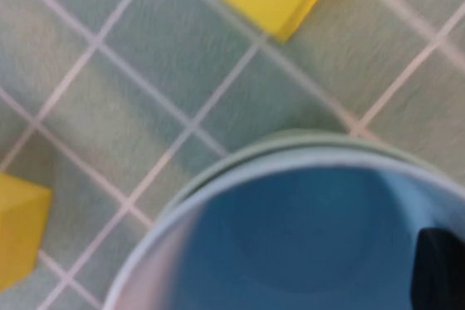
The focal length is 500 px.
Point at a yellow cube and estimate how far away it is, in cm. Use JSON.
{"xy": [25, 201], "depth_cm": 18.1}
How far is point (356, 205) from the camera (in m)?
0.18
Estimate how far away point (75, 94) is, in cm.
19.3
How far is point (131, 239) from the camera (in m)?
0.20
